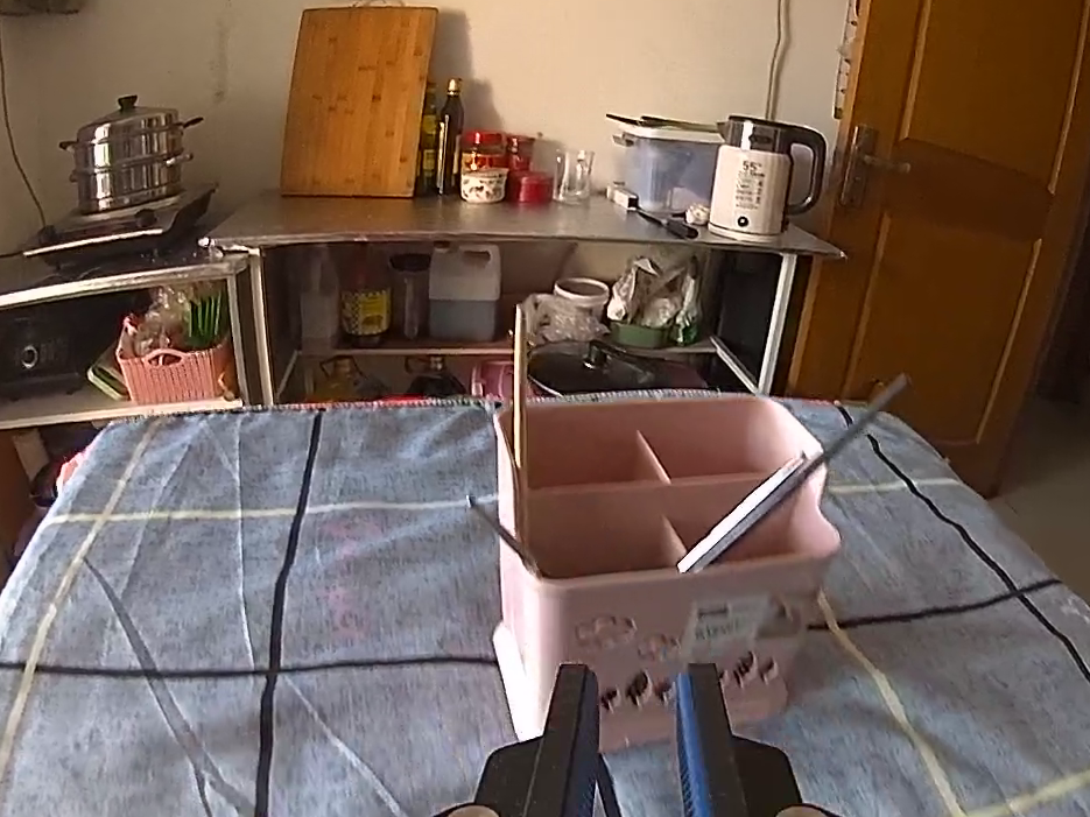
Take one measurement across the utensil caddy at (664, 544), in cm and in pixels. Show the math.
True size ≈ 16.8 cm
Opposite edges: (660, 399), (670, 733)
Apparent size = √((670 − 660)² + (733 − 399)²) = 334 px
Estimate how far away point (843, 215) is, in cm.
141.0
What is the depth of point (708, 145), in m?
1.352
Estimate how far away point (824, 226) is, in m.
1.425
